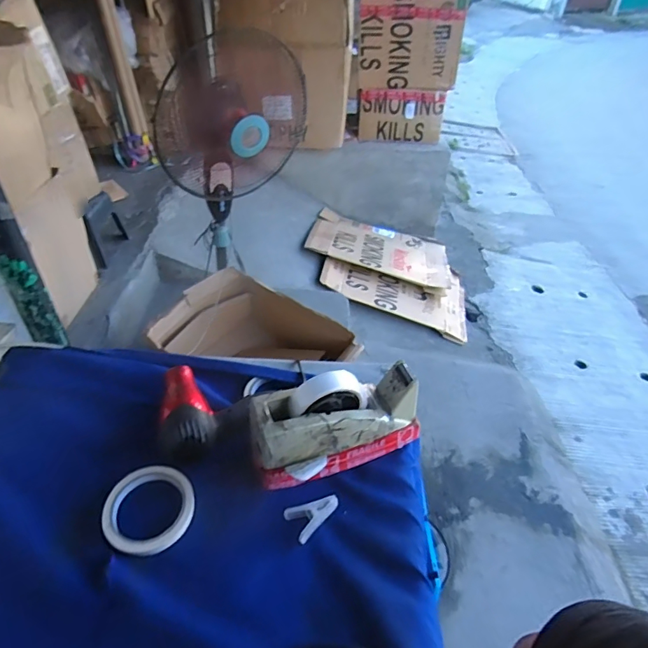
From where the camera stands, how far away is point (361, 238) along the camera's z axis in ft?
8.07

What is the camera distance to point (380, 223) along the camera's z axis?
2.71 meters

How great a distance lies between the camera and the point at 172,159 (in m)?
2.21

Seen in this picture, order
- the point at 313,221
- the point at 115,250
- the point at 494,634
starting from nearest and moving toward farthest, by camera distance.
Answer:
the point at 494,634 < the point at 115,250 < the point at 313,221

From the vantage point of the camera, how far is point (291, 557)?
49.2cm

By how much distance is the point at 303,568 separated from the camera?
48.3cm

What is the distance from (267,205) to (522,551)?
167.2 cm

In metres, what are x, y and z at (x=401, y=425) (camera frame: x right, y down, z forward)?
(0.097, 0.127, 0.580)

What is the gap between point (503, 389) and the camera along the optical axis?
72.29 inches

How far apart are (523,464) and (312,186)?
5.836ft

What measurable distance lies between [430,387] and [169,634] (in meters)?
1.36

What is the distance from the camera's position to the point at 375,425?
55.8cm

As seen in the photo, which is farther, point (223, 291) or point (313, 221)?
point (313, 221)

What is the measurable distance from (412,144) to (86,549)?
2513 millimetres

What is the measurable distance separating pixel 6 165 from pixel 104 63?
1.14 m

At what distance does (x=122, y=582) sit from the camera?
465 mm

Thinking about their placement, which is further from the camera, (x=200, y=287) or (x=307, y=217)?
(x=307, y=217)

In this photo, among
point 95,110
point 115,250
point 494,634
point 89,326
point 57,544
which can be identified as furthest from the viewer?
point 95,110

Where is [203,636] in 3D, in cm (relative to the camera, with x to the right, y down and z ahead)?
(-11.3, 29.3, 43.3)

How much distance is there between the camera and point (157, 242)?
1.86 metres

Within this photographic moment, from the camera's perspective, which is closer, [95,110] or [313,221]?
[95,110]

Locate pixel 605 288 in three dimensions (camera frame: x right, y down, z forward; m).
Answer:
(1.553, -0.195, 2.545)

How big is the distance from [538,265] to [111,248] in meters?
2.23
